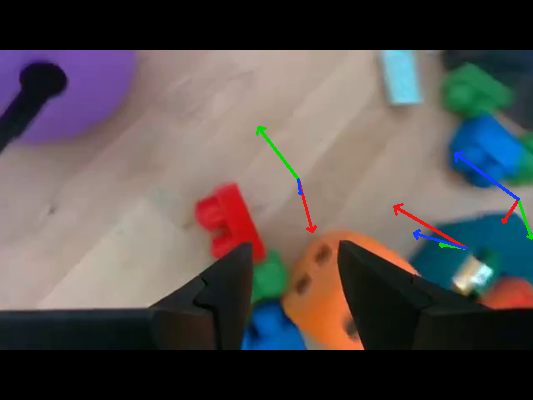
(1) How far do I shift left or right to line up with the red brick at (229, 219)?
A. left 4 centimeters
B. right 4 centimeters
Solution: A. left 4 centimeters
